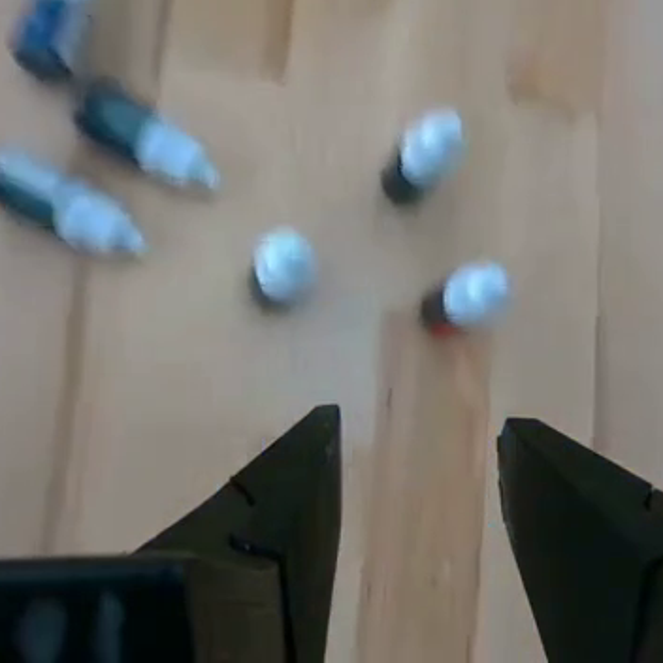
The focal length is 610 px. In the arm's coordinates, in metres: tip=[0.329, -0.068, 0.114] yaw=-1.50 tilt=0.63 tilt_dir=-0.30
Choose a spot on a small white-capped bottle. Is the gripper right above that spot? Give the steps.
Small white-capped bottle: at (51, 200)
Where the gripper would land: (323, 455)
Error right in the picture ~ -0.088 m
Error up in the picture ~ 0.072 m
Picture right, in the arm's axes = (cos(yaw), sin(yaw)) = (cos(-1.50), sin(-1.50)) = (0.071, -0.997)
Picture up, in the arm's axes = (-sin(yaw), cos(yaw)) = (0.997, 0.071)
Move = error right * picture right + error up * picture up = -0.088 * (0.071, -0.997) + 0.072 * (0.997, 0.071) = (0.066, 0.093) m
Goal = tip + move = (0.329, -0.068) + (0.066, 0.093) = (0.395, 0.025) m
Length of the move = sqrt(0.066**2 + 0.093**2) = 0.114 m
Lined up (within 0.02 m)? 0.114 >= 0.02, so no
